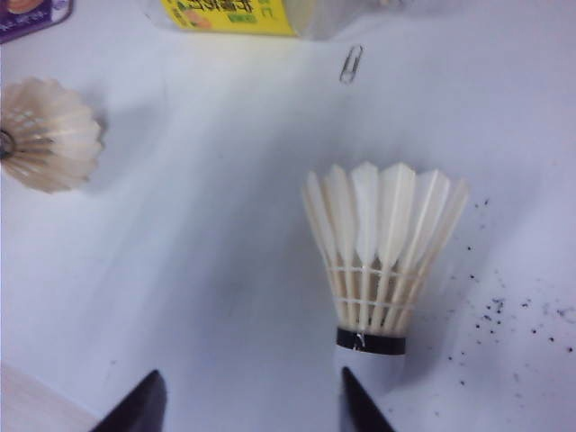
Sweeping your eyes across from the left edge, would the badminton ball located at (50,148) be seen after or before the midpoint?
before
Taking x to grow rightward, would the offset dx = x_object - x_centre for the badminton ball be positive or negative?
negative
